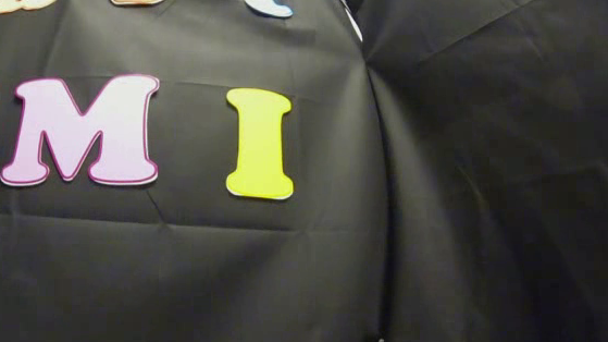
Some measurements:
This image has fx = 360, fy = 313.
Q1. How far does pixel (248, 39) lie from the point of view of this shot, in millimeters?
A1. Depth: 1019 millimeters.

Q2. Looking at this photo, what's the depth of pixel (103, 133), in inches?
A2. Maybe 28.6 inches.

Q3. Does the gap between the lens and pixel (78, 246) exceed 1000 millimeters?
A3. no

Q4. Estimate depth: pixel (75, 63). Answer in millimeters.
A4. Its depth is about 779 millimeters.

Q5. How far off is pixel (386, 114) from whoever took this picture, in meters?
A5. Approximately 1.050 meters.

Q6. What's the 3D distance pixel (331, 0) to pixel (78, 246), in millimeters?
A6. 1383 millimeters

